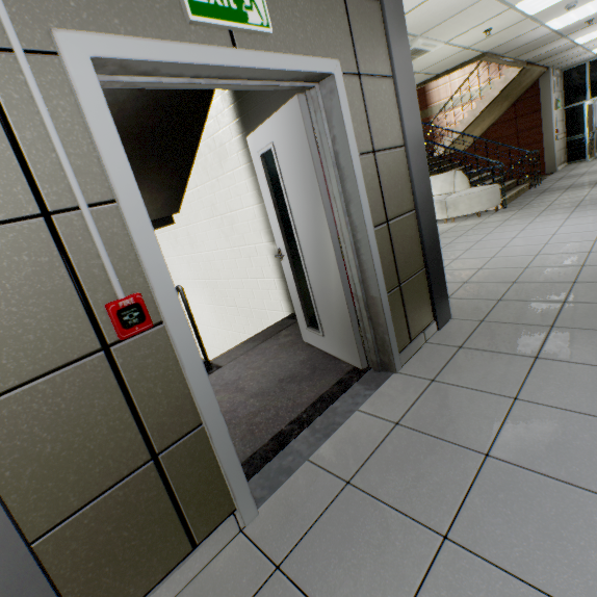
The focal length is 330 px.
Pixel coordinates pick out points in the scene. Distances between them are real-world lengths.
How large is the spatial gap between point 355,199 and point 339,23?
108 cm

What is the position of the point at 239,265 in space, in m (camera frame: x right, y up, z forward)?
(-0.90, 0.51, 5.05)

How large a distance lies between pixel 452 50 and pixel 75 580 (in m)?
8.39

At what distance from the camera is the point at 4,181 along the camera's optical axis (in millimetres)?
1018

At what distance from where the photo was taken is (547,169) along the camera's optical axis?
38.1ft

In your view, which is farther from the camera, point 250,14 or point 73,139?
point 250,14

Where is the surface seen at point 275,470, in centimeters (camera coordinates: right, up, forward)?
(-14, -100, 196)

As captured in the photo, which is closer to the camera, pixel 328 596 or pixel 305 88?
pixel 328 596

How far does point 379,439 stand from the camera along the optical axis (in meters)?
1.99

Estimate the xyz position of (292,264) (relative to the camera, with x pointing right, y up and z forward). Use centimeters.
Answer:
(-6, 33, 317)

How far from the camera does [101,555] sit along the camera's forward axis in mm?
1253

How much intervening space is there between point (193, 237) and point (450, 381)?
4.74 meters

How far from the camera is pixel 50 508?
1139 millimetres

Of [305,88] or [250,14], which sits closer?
[250,14]

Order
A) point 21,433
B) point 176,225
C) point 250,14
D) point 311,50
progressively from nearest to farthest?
1. point 21,433
2. point 250,14
3. point 311,50
4. point 176,225

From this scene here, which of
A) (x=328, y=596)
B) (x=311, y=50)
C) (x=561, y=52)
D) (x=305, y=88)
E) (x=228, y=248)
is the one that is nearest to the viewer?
(x=328, y=596)

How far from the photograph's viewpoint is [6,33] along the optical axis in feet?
3.28

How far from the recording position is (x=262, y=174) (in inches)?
117

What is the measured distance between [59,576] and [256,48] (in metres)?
2.35

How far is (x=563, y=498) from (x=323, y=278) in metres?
1.86

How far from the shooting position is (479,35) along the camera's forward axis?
5781 millimetres

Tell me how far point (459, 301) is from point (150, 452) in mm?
3208

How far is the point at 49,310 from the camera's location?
111 cm
